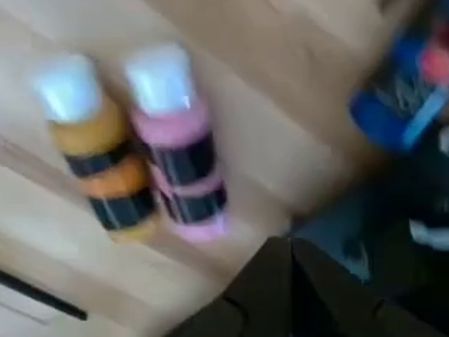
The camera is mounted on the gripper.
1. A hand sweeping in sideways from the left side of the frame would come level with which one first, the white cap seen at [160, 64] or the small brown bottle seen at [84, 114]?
the small brown bottle
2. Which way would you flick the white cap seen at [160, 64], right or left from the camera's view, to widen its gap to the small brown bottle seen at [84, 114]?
right
